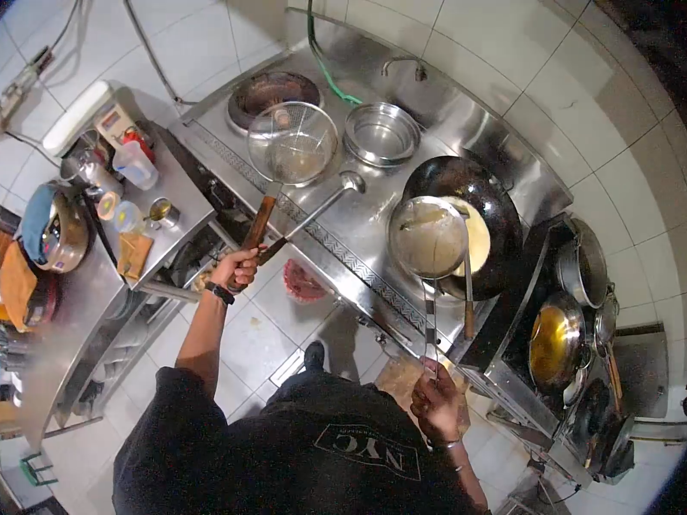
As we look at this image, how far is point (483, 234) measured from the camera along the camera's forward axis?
81.7cm

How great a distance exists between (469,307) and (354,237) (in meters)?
0.428

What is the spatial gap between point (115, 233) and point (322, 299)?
0.983 m

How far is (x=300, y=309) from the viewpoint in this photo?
136.8 centimetres

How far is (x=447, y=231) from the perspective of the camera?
53.3cm

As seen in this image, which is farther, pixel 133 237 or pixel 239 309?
pixel 239 309

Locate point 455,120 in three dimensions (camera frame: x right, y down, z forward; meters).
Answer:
(0.526, -0.627, 1.024)

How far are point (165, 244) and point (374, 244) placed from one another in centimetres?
68.1

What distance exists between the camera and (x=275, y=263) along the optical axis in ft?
4.651

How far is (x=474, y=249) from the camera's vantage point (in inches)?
32.16

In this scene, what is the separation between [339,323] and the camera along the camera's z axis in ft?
4.651

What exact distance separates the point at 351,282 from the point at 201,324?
474mm

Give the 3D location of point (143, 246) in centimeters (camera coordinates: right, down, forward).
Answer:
(-63.1, -3.6, 66.3)

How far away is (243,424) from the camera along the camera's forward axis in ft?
1.156

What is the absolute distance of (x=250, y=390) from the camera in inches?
51.87

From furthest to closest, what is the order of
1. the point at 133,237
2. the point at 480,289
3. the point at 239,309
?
the point at 239,309 → the point at 480,289 → the point at 133,237

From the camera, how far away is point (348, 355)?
4.701 feet

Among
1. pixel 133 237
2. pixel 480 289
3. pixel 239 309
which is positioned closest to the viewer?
pixel 133 237

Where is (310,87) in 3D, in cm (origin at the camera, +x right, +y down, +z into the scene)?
(-12.7, -71.6, 94.2)

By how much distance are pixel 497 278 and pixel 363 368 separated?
2.970ft

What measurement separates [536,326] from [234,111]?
1.350 m
